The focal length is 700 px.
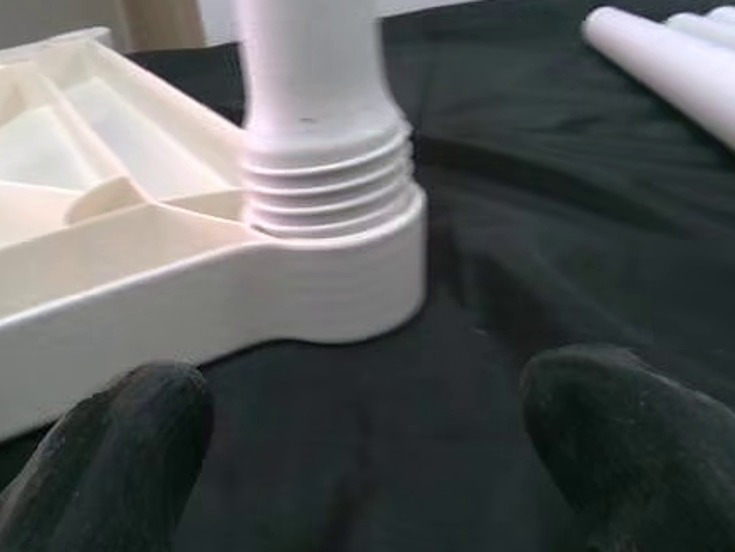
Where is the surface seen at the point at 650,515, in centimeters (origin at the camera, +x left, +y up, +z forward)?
(-2.9, -2.5, 7.1)

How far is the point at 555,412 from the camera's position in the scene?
92mm

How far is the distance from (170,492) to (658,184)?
241 millimetres

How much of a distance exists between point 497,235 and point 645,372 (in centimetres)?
16.1

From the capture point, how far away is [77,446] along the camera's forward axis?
0.069m

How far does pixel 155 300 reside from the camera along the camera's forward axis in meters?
0.170

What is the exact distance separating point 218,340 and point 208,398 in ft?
0.301

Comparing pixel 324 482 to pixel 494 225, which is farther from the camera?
pixel 494 225

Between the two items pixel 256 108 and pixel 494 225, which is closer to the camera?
pixel 256 108

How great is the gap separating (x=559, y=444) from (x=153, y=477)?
52mm

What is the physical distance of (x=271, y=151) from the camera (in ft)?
0.581

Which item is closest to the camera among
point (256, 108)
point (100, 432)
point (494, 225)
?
point (100, 432)

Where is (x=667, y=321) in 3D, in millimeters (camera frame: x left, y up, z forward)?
(-82, -13, 194)

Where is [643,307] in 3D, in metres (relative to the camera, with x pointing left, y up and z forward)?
(-0.078, -0.009, 0.200)

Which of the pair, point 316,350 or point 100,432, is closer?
point 100,432

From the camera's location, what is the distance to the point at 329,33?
16.5 centimetres

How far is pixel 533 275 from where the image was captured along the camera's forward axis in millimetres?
217

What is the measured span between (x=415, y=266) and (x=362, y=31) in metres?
0.066

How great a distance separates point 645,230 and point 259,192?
13.4cm

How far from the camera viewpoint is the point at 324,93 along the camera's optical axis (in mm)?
171

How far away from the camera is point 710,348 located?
18.1 cm

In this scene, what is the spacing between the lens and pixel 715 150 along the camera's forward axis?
0.292 meters

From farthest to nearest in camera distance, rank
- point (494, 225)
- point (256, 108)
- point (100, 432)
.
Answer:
1. point (494, 225)
2. point (256, 108)
3. point (100, 432)
